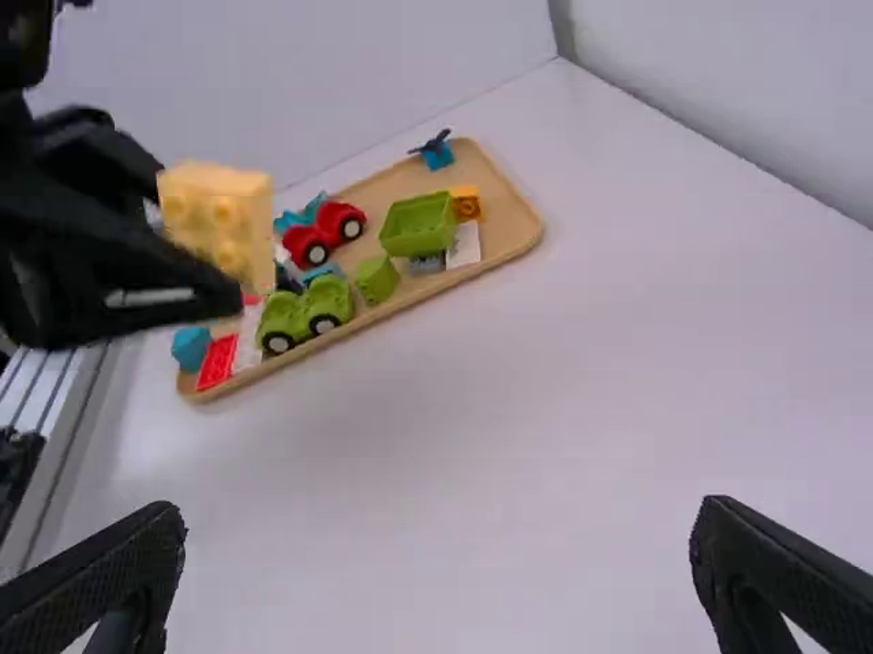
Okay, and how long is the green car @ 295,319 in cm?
9.4 centimeters

